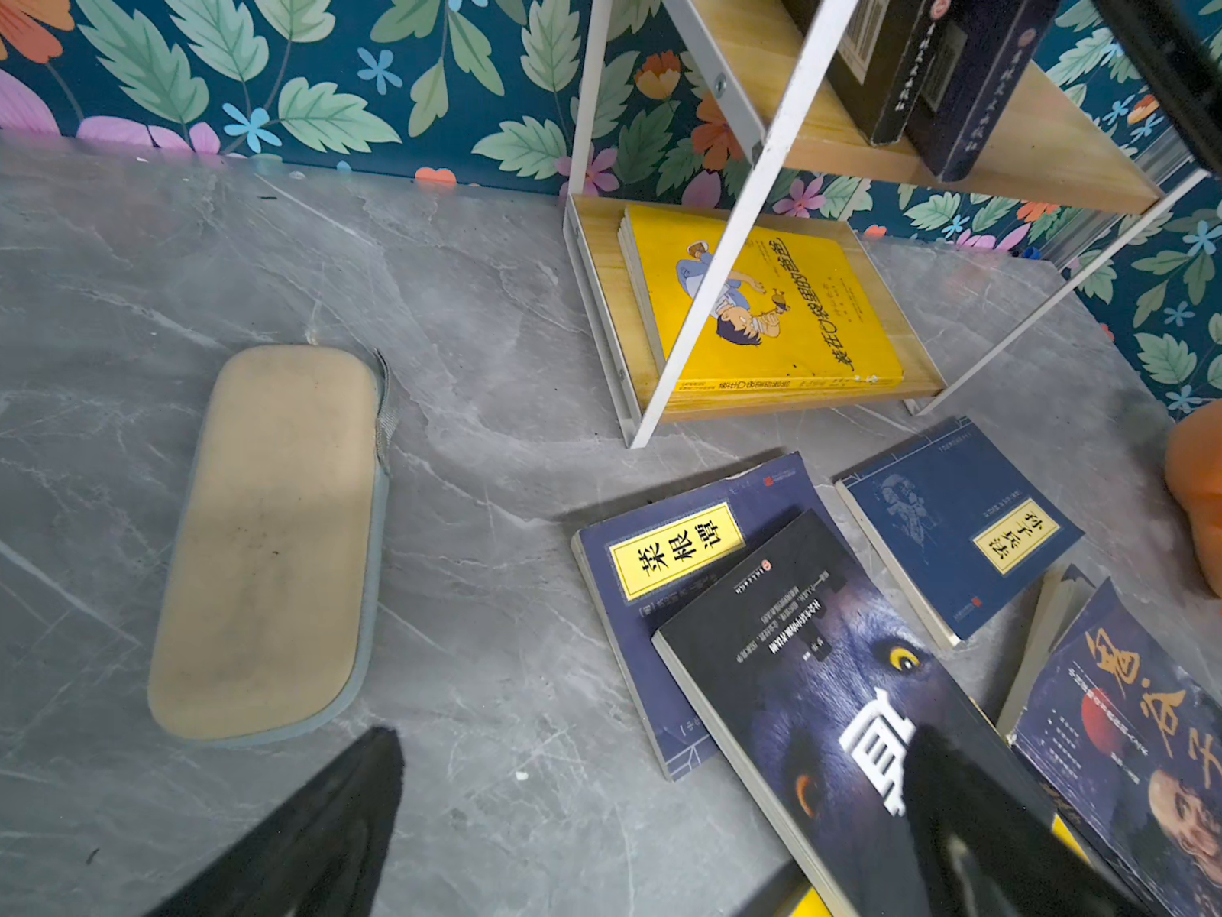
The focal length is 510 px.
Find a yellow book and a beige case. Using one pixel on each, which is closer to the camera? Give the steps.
Yellow book: at (794, 332), depth ~ 39.0 cm
Beige case: at (265, 632), depth ~ 20.4 cm
Comparison: 20.4 < 39.0
Answer: beige case
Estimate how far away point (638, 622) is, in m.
0.284
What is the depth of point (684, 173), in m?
0.505
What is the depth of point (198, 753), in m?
0.215
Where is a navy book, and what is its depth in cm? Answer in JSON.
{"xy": [968, 533], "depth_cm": 40.0}
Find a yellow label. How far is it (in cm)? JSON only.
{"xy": [682, 545], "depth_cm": 31.2}
